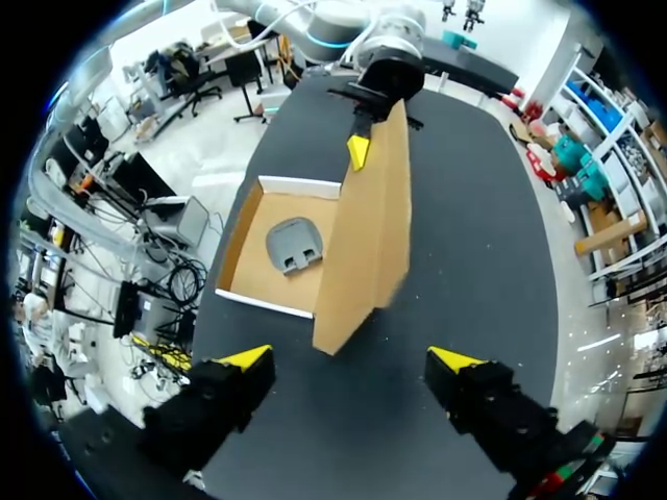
Going straight from the box at (273, 186) to point (274, 441) covers 40.8 cm.
Point (345, 377) has a depth from the camera of 27.1 cm.
A straight line from point (525, 336) to point (344, 248) would be 37.2 cm long.
Between point (274, 441) and the box at (273, 186), the greater distance from the camera belongs to the box at (273, 186).
The z-distance from the camera to point (177, 216) is 83.2 cm.
Point (344, 248) sits 22.1 cm from the camera.
